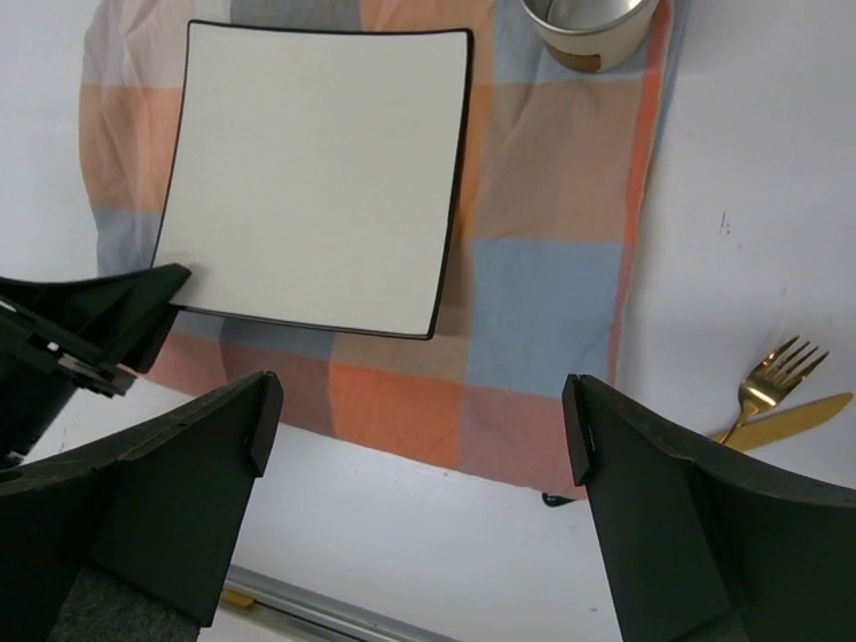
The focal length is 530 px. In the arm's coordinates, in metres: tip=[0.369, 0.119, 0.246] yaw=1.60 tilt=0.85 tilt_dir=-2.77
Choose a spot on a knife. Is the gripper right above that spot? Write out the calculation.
Knife: pixel (797, 420)
Where the gripper would land: (549, 321)
Error right in the image ~ 0.150 m
Error up in the image ~ -0.056 m
Image right, in the arm's axes = (cos(yaw), sin(yaw)) = (cos(1.60), sin(1.60)) = (-0.029, 1.000)
Image up, in the arm's axes = (-sin(yaw), cos(yaw)) = (-1.000, -0.029)
Move = error right * image right + error up * image up = 0.150 * (-0.029, 1.000) + (-0.056) * (-1.000, -0.029) = (0.052, 0.152) m
Target = tip + move = (0.369, 0.119) + (0.052, 0.152) = (0.421, 0.271) m
Length of the move = sqrt(0.052**2 + 0.152**2) = 0.161 m
Lined up (within 0.02 m)? 0.161 >= 0.02, so no
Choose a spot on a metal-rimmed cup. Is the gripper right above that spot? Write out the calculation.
Metal-rimmed cup: pixel (590, 34)
Where the gripper would land: (549, 321)
Error right in the image ~ 0.029 m
Error up in the image ~ 0.153 m
Image right, in the arm's axes = (cos(yaw), sin(yaw)) = (cos(1.60), sin(1.60)) = (-0.029, 1.000)
Image up, in the arm's axes = (-sin(yaw), cos(yaw)) = (-1.000, -0.029)
Move = error right * image right + error up * image up = 0.029 * (-0.029, 1.000) + 0.153 * (-1.000, -0.029) = (-0.154, 0.025) m
Target = tip + move = (0.369, 0.119) + (-0.154, 0.025) = (0.215, 0.144) m
Length of the move = sqrt((-0.154)**2 + 0.025**2) = 0.156 m
Lined up (within 0.02 m)? 0.156 >= 0.02, so no
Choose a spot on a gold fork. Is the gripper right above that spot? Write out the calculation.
Gold fork: pixel (773, 377)
Where the gripper would land: (549, 321)
Error right in the image ~ 0.135 m
Error up in the image ~ -0.031 m
Image right, in the arm's axes = (cos(yaw), sin(yaw)) = (cos(1.60), sin(1.60)) = (-0.029, 1.000)
Image up, in the arm's axes = (-sin(yaw), cos(yaw)) = (-1.000, -0.029)
Move = error right * image right + error up * image up = 0.135 * (-0.029, 1.000) + (-0.031) * (-1.000, -0.029) = (0.027, 0.136) m
Target = tip + move = (0.369, 0.119) + (0.027, 0.136) = (0.396, 0.255) m
Length of the move = sqrt(0.027**2 + 0.136**2) = 0.139 m
Lined up (within 0.02 m)? 0.139 >= 0.02, so no
